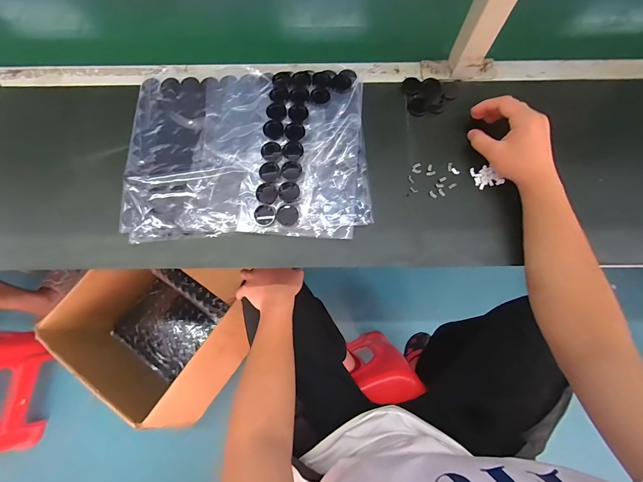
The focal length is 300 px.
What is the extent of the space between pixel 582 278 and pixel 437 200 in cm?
19.0

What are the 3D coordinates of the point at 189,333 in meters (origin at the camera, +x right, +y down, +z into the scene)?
(-0.463, 0.325, 1.034)

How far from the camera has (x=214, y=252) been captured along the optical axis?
0.412m

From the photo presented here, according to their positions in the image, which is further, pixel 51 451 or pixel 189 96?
pixel 51 451

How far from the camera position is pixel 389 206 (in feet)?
1.430

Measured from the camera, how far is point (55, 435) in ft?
3.661

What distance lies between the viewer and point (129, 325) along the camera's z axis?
101.7 centimetres

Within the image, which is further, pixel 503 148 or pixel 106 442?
pixel 106 442

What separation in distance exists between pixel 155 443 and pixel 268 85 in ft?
5.026

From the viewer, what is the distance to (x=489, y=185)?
0.434m

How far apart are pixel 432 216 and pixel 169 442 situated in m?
1.532

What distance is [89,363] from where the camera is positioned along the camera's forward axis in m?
0.866

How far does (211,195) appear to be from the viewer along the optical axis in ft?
1.397

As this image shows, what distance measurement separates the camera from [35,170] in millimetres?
454

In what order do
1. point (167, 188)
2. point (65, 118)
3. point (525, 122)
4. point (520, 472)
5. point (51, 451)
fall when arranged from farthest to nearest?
point (51, 451) > point (65, 118) > point (167, 188) > point (525, 122) > point (520, 472)

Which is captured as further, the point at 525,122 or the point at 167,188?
the point at 167,188

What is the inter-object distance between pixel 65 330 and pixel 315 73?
0.967 m

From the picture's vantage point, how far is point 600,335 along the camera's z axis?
1.076 ft

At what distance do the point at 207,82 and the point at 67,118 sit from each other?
0.255 m

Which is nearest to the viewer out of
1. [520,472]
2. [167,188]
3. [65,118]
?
[520,472]

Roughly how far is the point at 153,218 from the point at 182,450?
54.97 inches

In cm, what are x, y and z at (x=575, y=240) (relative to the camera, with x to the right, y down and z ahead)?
(30.4, -0.1, 35.3)

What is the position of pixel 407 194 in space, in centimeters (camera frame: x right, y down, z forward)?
(12.8, -6.9, 43.9)
